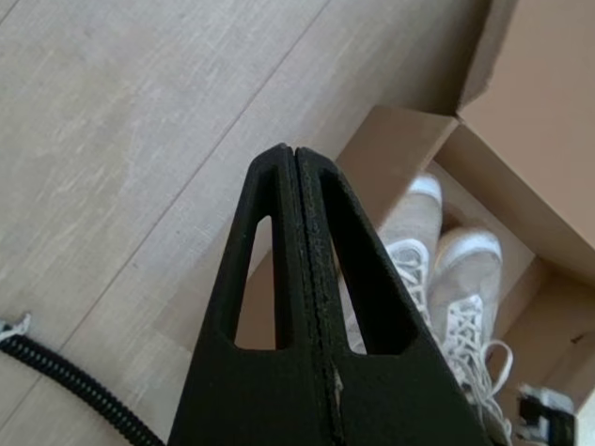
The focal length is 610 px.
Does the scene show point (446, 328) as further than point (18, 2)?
Yes

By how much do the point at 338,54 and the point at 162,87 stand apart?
170 millimetres

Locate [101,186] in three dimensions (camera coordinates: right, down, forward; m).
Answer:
(-0.169, -0.031, 0.508)

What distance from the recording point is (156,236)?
54.1cm

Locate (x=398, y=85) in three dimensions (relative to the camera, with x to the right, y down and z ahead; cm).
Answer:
(9.7, -13.5, 60.5)

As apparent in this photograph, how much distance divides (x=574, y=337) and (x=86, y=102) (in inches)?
21.79

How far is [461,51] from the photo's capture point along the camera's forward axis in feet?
2.045

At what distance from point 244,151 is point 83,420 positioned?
0.289 meters

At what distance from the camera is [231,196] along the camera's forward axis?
55.7 centimetres

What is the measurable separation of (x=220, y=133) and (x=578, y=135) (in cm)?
33.6

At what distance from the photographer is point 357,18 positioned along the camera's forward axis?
0.567 m

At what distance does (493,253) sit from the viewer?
625mm

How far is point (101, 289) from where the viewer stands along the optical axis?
20.93 inches

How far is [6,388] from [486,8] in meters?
0.582

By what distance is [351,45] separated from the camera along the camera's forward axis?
0.572m

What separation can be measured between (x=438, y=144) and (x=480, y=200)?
0.656 ft

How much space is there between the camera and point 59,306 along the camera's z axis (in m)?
0.520

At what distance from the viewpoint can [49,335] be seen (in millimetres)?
522

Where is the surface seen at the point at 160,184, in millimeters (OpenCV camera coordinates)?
(-122, -34, 530)
